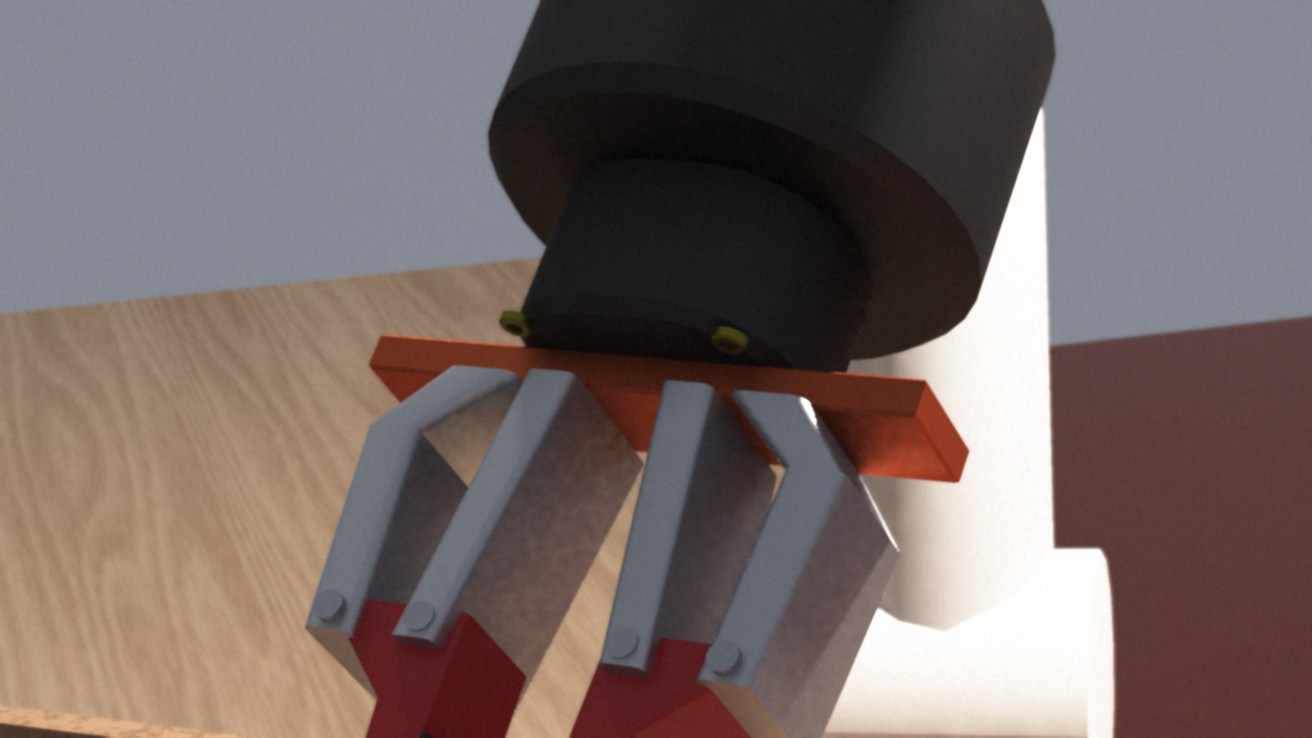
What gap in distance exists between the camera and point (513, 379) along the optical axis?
1.561ft

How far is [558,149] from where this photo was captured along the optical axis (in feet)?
1.59

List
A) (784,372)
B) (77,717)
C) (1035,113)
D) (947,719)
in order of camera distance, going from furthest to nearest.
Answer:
(947,719) > (77,717) > (1035,113) > (784,372)

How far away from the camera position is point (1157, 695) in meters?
3.88

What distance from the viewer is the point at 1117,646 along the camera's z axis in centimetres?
406.0

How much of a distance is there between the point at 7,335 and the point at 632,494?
57.4cm

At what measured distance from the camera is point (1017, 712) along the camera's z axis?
85.1 cm

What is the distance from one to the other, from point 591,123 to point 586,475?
0.05 m

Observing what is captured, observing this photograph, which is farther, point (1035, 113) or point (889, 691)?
point (889, 691)

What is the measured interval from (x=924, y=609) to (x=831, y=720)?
0.04 metres

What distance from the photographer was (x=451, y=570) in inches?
18.04

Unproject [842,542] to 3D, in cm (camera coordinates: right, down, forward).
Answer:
(2.5, 2.3, 44.6)

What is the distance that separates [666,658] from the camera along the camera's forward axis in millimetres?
440

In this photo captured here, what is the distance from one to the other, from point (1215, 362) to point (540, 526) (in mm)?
5012

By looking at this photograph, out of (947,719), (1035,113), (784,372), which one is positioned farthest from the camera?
(947,719)

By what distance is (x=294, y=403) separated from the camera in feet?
5.99

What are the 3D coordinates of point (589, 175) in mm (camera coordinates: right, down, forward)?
(-9, -27, 479)

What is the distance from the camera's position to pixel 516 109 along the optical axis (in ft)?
1.57

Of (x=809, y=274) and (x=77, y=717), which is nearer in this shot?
(x=809, y=274)

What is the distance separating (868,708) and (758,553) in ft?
1.39

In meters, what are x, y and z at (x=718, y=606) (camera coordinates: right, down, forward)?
(0.008, 0.032, 0.458)

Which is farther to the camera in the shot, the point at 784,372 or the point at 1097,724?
the point at 1097,724

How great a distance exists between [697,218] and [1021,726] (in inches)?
16.15
